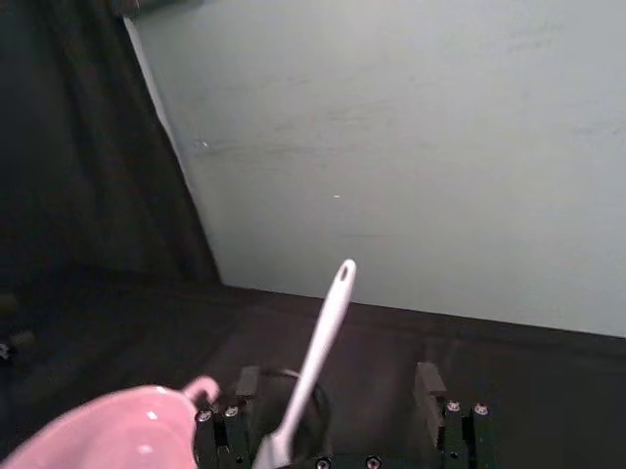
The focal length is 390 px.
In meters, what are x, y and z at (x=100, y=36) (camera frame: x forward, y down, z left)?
(0.805, -0.421, 0.448)

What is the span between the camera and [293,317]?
0.514 m

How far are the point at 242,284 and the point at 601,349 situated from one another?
32.95 inches

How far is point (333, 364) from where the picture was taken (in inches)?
16.84

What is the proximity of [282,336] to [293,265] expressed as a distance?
1.517 ft

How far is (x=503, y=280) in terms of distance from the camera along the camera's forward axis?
723mm

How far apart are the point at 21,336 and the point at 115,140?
0.584 metres

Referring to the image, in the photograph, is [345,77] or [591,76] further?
[345,77]

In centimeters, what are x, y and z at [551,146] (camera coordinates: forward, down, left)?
(58.8, -13.8, -36.7)

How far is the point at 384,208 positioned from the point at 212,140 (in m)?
0.425

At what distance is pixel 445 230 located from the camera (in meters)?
0.729

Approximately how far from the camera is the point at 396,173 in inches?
28.40

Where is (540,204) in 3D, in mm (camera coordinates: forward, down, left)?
(633, -51, -377)

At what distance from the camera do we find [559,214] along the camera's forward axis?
626mm

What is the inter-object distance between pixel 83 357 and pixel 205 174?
20.82 inches

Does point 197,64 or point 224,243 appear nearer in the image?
point 197,64

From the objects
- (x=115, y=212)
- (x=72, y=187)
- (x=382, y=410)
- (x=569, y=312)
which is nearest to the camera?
(x=382, y=410)

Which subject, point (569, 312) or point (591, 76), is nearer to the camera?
point (591, 76)

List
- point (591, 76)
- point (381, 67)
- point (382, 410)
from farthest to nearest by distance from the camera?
point (381, 67), point (591, 76), point (382, 410)

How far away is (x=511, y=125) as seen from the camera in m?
0.600

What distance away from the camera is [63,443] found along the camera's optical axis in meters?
0.318

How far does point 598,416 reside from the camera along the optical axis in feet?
1.030

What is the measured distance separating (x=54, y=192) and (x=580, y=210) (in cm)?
101.4
